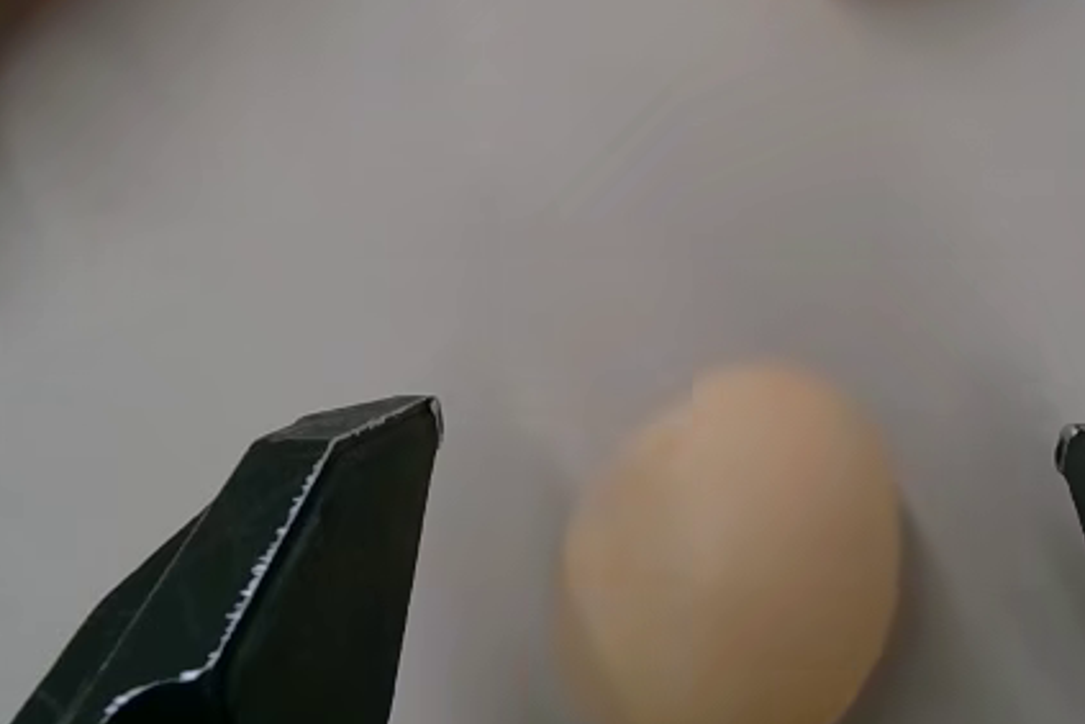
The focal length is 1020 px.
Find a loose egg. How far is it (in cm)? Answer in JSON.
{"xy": [732, 571], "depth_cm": 10.0}
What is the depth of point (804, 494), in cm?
10.5
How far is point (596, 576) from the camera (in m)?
0.105
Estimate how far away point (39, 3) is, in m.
0.141
